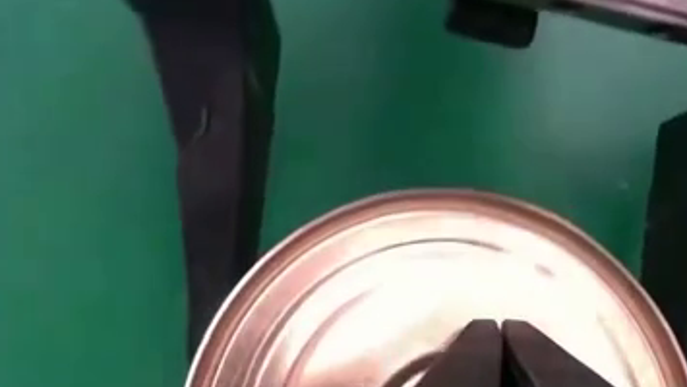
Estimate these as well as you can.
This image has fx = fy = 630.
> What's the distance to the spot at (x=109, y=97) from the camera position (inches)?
approximately 5.5 inches
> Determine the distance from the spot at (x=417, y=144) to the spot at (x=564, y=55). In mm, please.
approximately 42 millimeters
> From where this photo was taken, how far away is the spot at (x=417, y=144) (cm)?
approximately 13.7 centimeters
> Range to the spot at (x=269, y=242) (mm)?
approximately 131 millimeters
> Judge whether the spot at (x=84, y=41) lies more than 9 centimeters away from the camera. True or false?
true
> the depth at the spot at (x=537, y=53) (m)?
approximately 0.144 meters
